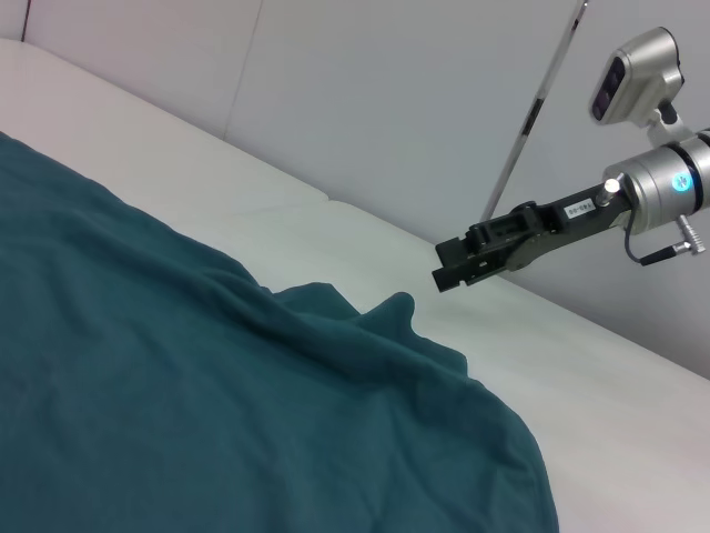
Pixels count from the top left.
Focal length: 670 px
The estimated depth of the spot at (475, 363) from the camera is 21 inches.
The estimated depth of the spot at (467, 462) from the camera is 15 inches.
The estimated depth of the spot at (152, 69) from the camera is 39 inches.
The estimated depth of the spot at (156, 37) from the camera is 38 inches.
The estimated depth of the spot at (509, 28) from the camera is 30 inches.
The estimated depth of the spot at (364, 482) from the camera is 14 inches.
